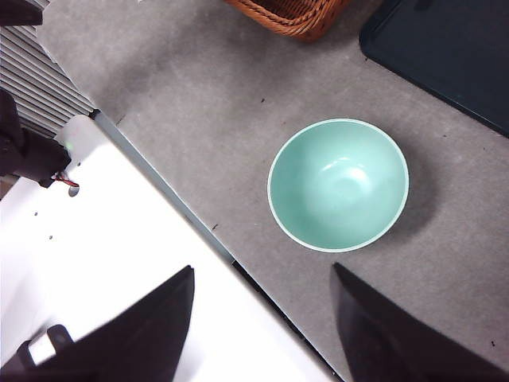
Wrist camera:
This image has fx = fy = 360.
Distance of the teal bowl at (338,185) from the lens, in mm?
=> 361 mm
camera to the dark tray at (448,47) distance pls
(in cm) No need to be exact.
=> 36 cm
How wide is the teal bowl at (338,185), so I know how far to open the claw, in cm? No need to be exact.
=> 12 cm
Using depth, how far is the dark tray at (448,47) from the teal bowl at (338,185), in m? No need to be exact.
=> 0.17 m
